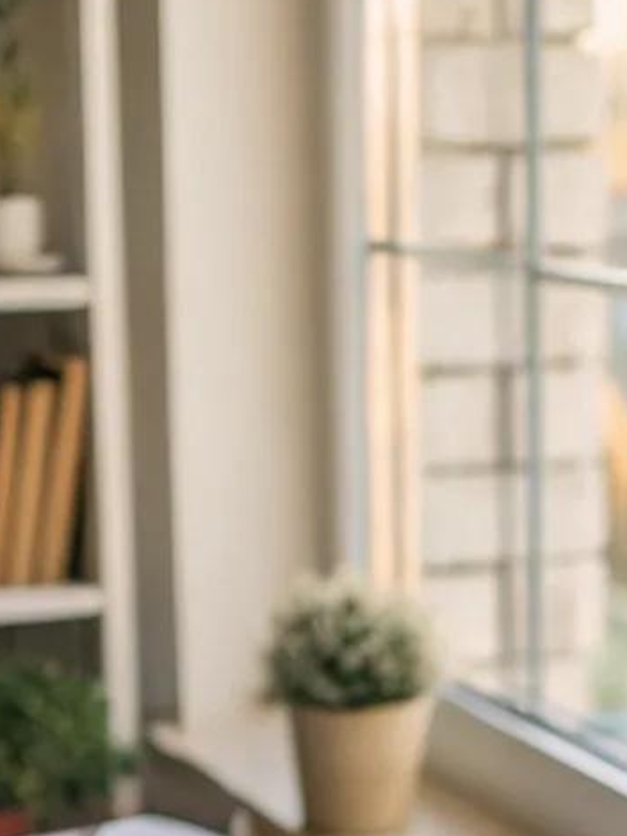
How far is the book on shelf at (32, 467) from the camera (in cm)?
280.7
